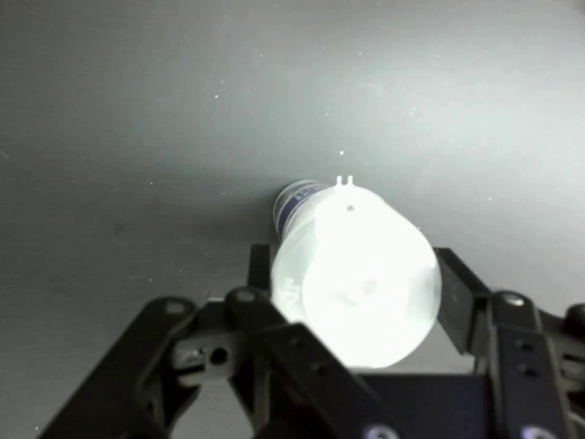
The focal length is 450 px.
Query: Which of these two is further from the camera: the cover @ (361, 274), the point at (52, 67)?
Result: the point at (52, 67)
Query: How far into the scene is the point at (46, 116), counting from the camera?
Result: 38.1 centimeters
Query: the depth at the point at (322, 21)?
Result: 39.1 centimeters
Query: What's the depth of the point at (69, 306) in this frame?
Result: 40.6 centimeters
